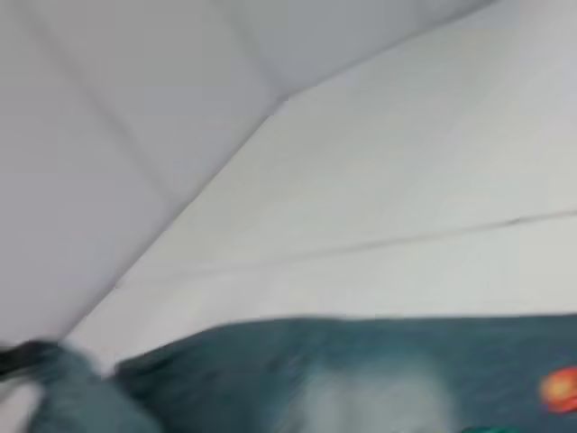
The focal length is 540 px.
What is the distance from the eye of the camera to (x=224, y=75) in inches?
38.96

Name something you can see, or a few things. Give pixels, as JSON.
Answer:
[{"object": "faded leg cloth", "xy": [361, 379]}]

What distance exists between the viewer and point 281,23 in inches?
39.41

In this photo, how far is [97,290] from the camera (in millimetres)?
814

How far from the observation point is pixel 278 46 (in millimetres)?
1035

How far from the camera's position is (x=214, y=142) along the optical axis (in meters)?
0.97

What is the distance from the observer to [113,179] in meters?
0.84

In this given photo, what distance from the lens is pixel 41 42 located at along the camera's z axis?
2.565 ft

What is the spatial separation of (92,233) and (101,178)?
3.31 inches

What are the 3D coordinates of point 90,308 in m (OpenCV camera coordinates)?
(-0.297, 0.133, 0.802)

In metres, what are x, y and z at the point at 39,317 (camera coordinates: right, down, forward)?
(-0.356, 0.140, 0.768)

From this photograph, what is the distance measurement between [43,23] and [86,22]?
0.210 ft

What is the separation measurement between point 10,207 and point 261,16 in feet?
1.79

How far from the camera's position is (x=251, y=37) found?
3.419 ft

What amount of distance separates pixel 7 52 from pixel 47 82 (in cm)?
6.1
